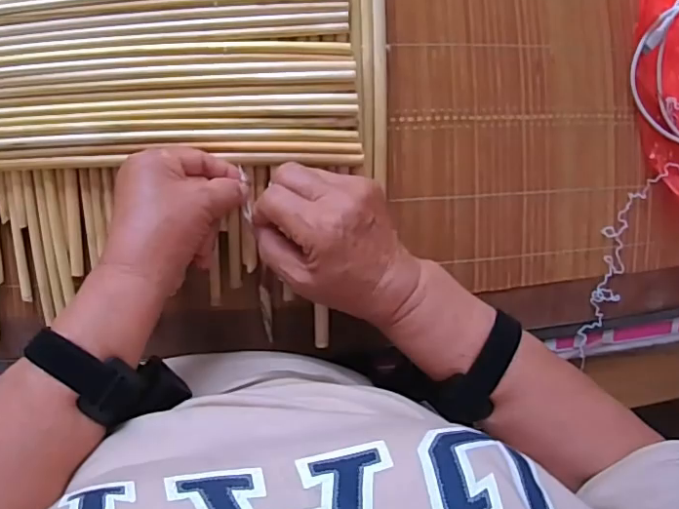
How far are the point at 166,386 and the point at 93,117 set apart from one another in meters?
0.187

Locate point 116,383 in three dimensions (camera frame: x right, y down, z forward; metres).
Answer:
(-0.116, 0.070, 0.296)

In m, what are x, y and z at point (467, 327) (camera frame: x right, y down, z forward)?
(0.080, 0.046, 0.367)

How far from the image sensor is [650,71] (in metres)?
0.436

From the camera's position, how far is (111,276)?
30.6 cm

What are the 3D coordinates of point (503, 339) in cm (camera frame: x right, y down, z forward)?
(10.5, 5.5, 37.2)

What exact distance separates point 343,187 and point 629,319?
30.9cm

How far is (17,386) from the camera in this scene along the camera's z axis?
0.271 meters

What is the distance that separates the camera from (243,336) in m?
0.444

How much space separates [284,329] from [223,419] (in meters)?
0.159

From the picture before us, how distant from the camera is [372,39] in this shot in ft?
1.331

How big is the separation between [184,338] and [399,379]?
16.4 cm

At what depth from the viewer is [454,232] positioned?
1.490 ft

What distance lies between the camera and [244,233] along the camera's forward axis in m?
0.419

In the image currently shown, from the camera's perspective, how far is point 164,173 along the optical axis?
0.340 m

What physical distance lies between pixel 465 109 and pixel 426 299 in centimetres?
15.8

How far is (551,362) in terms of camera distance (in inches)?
14.54
